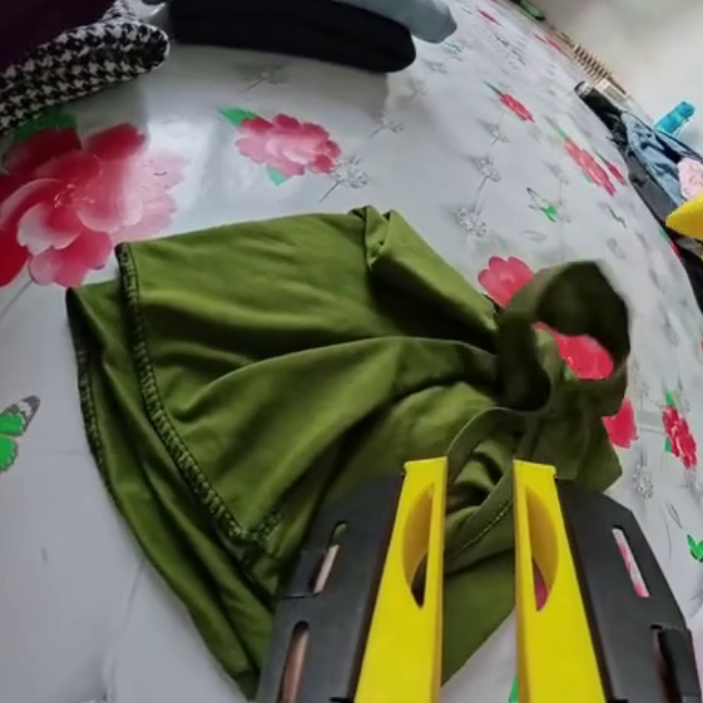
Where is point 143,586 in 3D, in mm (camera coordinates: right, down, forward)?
(-90, 84, 145)

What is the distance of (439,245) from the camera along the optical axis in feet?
1.053

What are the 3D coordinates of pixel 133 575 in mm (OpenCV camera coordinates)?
(-94, 80, 146)

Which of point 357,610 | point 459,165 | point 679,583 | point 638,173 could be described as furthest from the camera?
point 638,173

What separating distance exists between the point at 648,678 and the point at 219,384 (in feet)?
0.594

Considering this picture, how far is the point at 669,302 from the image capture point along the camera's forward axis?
53.5 centimetres

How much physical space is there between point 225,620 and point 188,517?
0.041 metres

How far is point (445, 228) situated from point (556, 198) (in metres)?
0.251

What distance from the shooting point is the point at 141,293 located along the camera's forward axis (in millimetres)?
192

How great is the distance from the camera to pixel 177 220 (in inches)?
9.45

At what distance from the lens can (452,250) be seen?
0.326 m

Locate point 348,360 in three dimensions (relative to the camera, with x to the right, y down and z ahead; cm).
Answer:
(-0.1, 0.4, 20.8)

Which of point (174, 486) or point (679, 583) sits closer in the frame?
point (174, 486)

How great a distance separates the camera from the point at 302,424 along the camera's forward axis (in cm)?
18.7

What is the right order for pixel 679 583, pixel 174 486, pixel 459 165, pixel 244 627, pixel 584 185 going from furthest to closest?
pixel 584 185 > pixel 459 165 > pixel 679 583 > pixel 174 486 > pixel 244 627

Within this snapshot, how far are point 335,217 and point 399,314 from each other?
0.075 metres

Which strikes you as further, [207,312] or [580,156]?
[580,156]

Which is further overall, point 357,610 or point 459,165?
point 459,165

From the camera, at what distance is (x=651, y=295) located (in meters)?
0.502

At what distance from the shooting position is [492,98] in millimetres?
573

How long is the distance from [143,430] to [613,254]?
0.562 meters

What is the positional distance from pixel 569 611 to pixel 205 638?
0.459 feet

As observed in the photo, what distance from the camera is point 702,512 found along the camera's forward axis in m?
0.310
